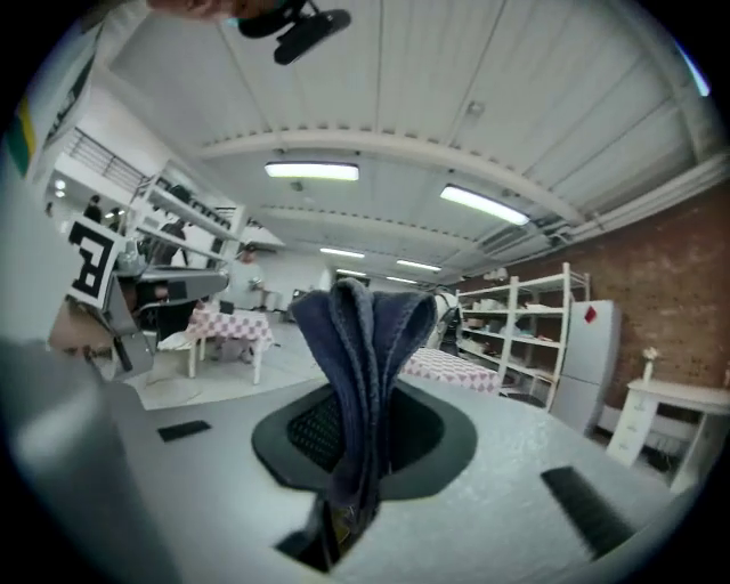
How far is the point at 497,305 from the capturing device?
2.85m

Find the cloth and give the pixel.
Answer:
(365, 337)

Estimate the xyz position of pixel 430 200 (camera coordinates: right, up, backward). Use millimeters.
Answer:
(1013, 1374, -2460)

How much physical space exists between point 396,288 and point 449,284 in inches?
74.00

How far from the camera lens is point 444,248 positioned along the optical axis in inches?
159.21

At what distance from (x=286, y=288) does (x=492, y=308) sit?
593.5 centimetres

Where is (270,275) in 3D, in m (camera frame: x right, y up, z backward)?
(-3.452, 0.417, -5.739)

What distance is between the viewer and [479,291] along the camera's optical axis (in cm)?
332.9

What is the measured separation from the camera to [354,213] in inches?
133.56

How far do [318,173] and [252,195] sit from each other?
7.653 feet

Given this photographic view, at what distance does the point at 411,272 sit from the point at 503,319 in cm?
301.4

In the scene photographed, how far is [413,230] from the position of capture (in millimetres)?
3470

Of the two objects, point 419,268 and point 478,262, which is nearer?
point 478,262

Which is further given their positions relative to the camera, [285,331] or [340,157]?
[285,331]

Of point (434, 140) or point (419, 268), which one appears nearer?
point (434, 140)

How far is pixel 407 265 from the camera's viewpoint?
5098mm

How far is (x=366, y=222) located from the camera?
3510 mm

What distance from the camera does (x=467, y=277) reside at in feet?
14.66
